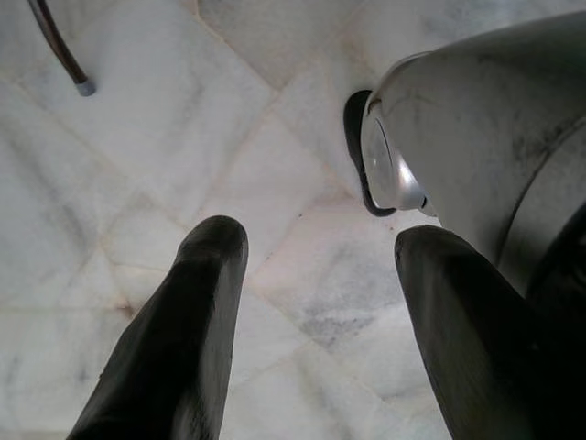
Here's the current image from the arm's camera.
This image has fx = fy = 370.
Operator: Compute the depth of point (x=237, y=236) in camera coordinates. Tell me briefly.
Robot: In camera coordinates, point (x=237, y=236) has a depth of 97mm.
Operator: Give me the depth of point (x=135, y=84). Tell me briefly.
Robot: The camera depth at point (x=135, y=84) is 586mm.
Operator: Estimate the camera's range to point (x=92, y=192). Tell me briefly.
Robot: Point (x=92, y=192) has a depth from the camera of 648mm.
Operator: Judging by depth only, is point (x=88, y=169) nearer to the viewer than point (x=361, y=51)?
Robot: nope
